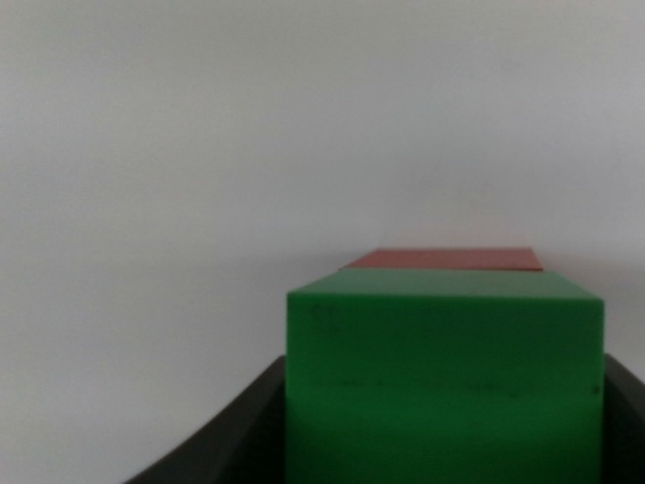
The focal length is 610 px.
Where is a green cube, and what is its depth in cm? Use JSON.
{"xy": [444, 391], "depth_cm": 9.0}
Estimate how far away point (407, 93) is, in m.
0.184
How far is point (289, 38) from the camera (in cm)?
18.5
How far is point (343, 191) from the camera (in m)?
0.188
